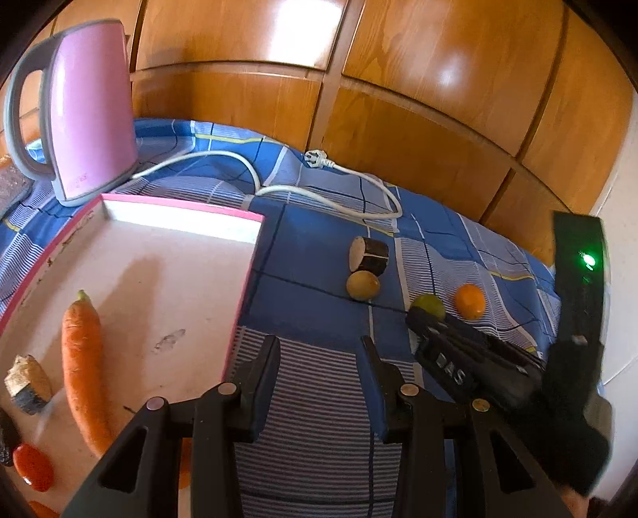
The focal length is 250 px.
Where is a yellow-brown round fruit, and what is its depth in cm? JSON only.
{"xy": [362, 286], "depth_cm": 19.4}
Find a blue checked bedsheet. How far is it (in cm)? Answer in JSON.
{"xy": [315, 461], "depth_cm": 10.8}
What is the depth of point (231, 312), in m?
0.157
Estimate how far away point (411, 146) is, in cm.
35.1
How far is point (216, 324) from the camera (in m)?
0.148
